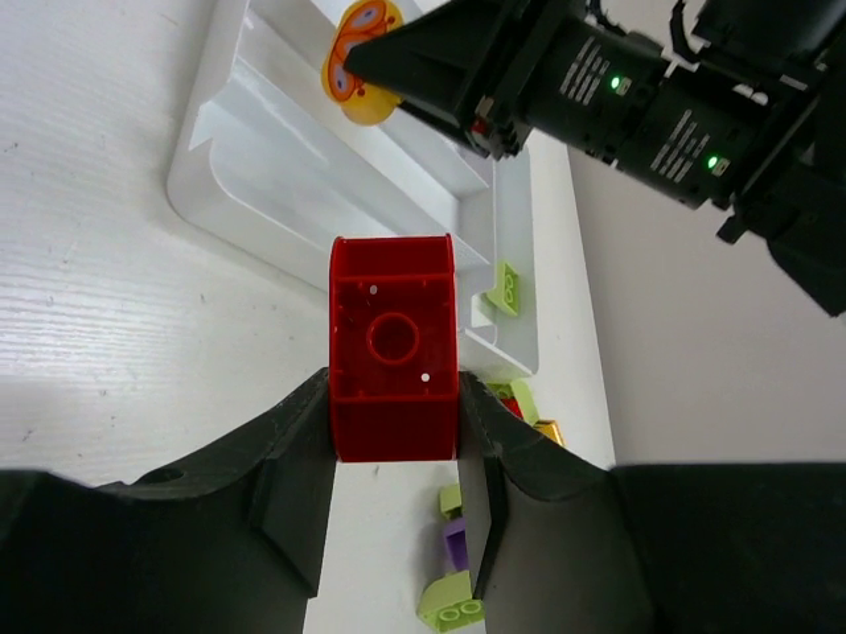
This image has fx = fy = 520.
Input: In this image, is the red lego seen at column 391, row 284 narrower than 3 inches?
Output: yes
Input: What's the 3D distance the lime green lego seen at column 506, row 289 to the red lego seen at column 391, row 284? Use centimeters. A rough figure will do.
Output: Straight line: 37 centimeters.
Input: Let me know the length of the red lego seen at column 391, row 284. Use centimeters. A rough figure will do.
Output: It comes to about 6 centimeters.
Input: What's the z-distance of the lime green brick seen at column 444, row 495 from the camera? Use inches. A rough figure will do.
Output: Roughly 15 inches from the viewpoint.
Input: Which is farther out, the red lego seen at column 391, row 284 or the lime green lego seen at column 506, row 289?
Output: It would be the lime green lego.
